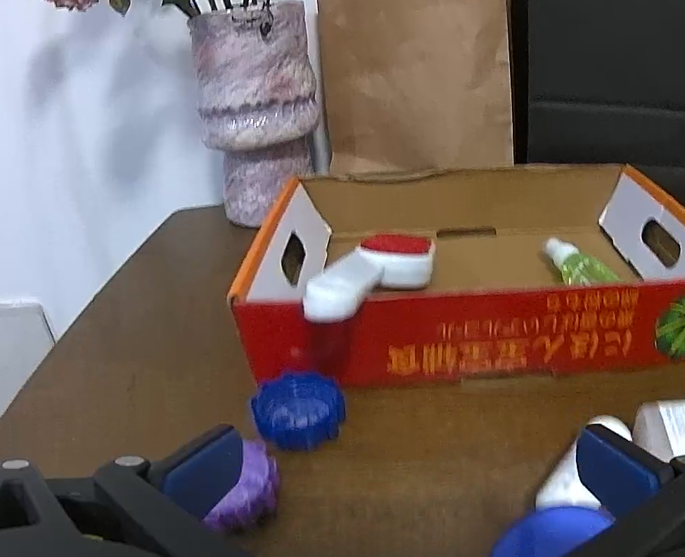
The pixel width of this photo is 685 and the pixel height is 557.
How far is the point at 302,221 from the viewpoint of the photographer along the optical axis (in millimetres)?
458

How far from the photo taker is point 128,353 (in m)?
0.391

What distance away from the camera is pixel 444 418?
29.2 cm

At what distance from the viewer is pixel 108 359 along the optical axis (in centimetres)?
38.6

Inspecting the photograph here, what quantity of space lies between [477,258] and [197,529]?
16.39 inches

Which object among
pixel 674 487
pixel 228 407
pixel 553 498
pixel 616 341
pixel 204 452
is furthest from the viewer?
pixel 228 407

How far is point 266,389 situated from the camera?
12.02 inches

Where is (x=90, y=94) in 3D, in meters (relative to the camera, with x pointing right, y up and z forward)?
(-0.356, 0.255, 0.639)

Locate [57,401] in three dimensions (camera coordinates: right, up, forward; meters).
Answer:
(-0.217, -0.088, 0.345)

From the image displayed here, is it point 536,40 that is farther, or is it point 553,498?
point 536,40

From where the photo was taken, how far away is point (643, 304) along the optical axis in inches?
10.77

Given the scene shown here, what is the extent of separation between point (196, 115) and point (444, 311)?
0.486 metres

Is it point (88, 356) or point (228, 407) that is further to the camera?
point (88, 356)

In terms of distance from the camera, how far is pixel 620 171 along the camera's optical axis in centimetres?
45.3

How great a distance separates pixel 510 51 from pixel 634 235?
23.4 cm

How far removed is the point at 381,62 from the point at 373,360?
0.352 meters

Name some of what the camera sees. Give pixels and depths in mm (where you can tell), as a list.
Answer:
- brush (375, 266)
- box (483, 336): 293 mm
- green tube (578, 266): 376 mm

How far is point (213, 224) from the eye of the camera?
1.988 ft
